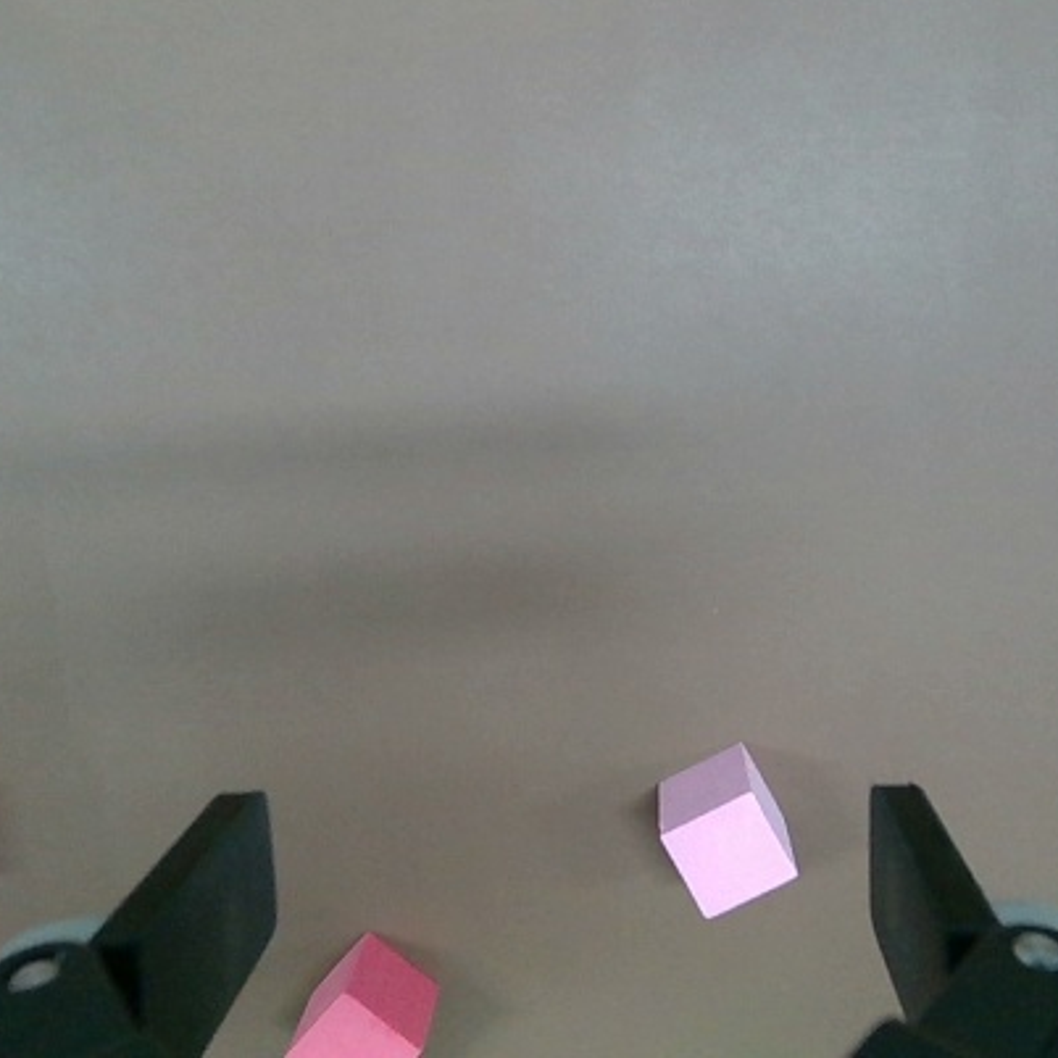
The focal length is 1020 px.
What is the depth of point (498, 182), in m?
0.589
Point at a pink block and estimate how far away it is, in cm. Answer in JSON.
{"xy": [730, 830], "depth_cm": 57.8}
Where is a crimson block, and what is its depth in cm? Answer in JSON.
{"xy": [369, 998], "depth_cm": 60.5}
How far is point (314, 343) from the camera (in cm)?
60.2
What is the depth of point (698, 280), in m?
0.596
